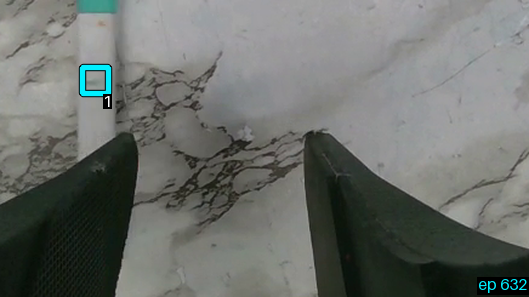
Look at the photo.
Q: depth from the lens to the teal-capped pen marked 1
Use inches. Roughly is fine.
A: Roughly 7 in from the viewpoint.
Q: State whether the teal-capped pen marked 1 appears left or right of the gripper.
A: Left!
